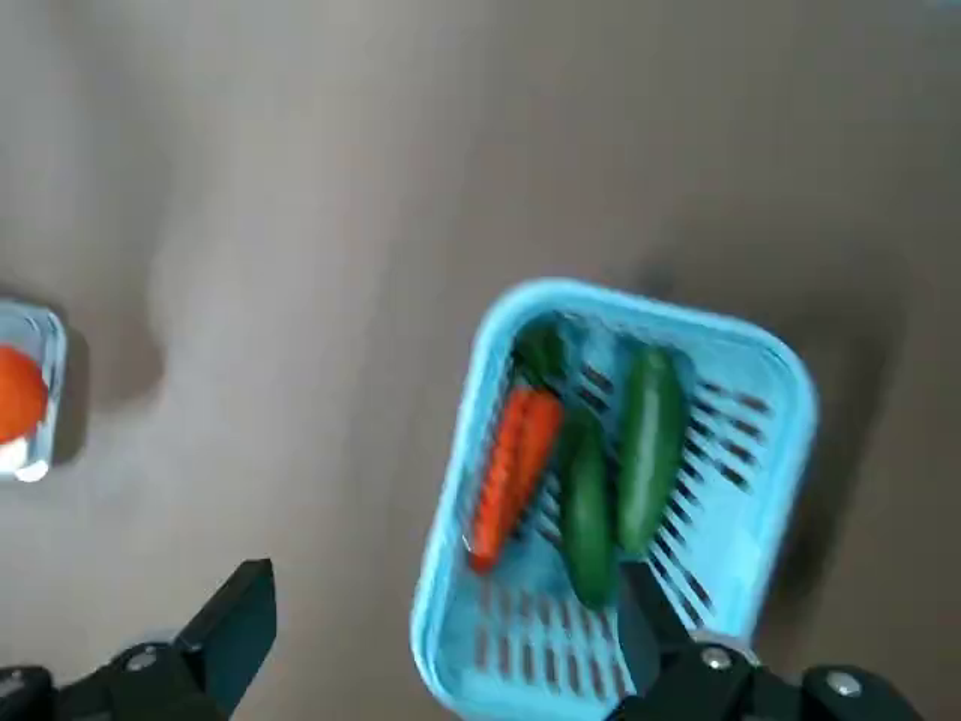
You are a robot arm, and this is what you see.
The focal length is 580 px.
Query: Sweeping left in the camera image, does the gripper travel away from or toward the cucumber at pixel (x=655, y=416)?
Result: away from
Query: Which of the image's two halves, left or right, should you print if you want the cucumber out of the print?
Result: left
